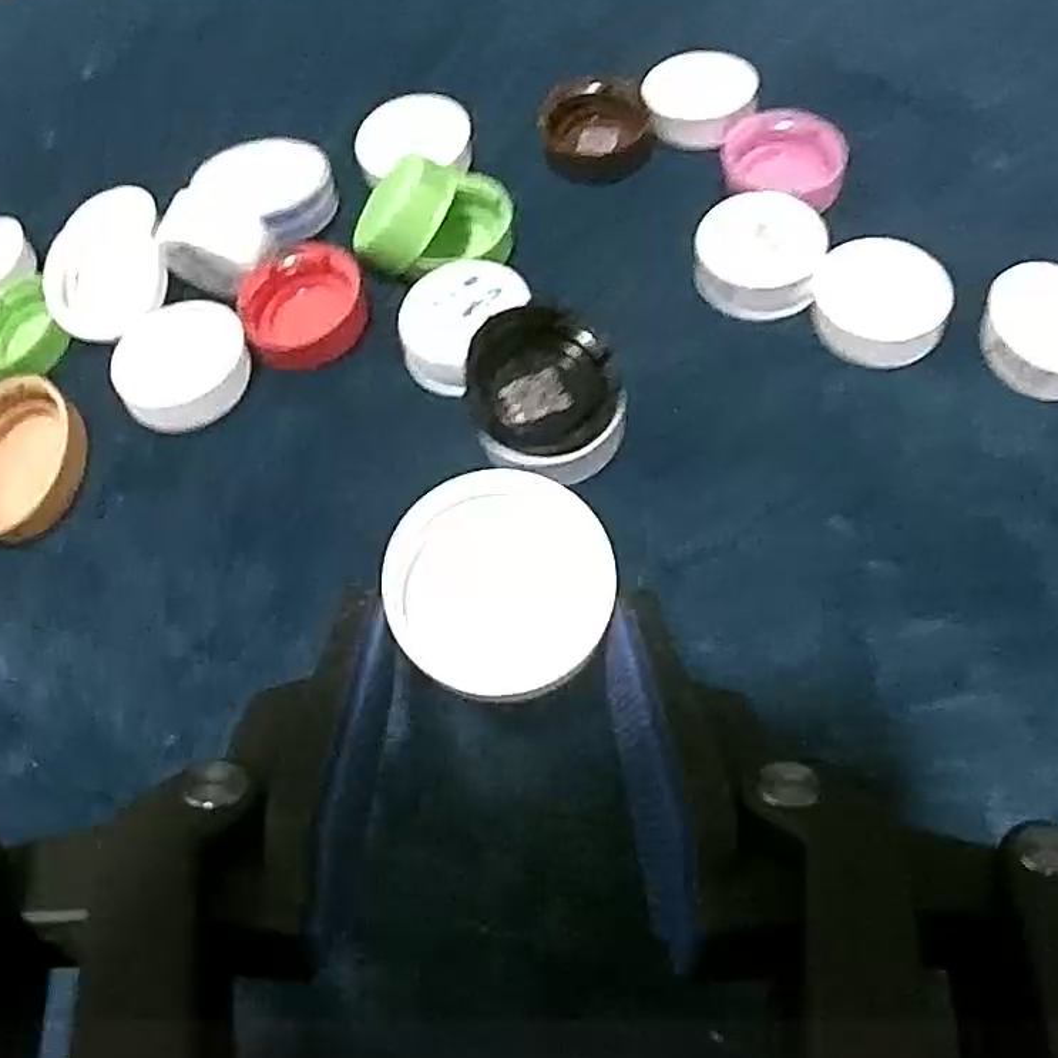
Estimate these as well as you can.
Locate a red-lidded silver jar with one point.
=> not in this picture
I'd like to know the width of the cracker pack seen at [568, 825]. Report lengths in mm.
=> no cracker pack visible
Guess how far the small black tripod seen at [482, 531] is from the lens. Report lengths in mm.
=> no small black tripod visible
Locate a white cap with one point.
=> [499, 581]
